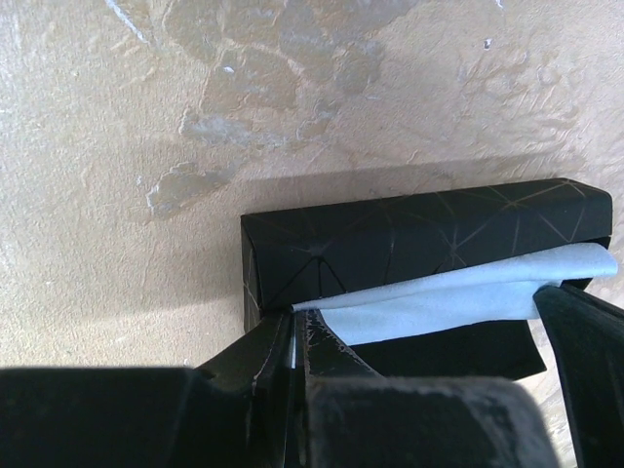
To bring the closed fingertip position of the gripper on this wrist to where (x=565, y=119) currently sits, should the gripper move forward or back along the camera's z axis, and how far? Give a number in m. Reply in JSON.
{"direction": "forward", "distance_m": 0.022}

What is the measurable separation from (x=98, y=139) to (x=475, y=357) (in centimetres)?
18.2

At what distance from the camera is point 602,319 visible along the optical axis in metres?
0.149

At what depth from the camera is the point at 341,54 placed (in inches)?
4.78

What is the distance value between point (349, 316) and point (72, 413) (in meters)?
0.129

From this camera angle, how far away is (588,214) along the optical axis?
15.7 cm

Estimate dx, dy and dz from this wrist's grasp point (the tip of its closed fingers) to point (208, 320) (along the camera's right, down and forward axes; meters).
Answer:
(-0.035, 0.008, 0.003)

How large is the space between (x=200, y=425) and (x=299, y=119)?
0.107 m

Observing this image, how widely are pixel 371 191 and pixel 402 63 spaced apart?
47 mm

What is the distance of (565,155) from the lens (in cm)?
18.1

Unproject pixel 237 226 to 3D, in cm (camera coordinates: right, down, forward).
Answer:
(-2.9, -0.4, 13.6)

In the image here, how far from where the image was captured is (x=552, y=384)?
296mm

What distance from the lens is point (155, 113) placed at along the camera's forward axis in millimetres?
110

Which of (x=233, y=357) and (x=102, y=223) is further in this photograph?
(x=102, y=223)

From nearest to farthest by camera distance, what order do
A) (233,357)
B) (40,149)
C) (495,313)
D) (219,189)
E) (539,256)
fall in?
(233,357) < (40,149) < (219,189) < (539,256) < (495,313)

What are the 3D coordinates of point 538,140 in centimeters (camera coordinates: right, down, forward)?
(10.0, -4.4, 17.0)

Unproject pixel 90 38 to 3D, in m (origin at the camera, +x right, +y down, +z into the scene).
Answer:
(-0.059, -0.051, 0.097)

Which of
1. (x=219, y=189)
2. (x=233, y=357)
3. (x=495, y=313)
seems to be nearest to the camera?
(x=233, y=357)

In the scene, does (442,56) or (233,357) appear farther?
(442,56)

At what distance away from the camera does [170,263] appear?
134mm

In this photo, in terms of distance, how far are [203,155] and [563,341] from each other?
0.167 metres

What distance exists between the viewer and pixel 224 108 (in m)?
0.116

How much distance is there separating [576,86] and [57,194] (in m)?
0.204

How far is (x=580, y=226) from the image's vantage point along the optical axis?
0.156 metres

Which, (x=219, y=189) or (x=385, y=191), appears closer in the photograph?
(x=219, y=189)

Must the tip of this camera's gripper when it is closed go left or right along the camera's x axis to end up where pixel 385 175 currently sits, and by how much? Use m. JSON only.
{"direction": "right", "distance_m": 0.035}

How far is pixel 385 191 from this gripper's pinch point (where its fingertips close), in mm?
56
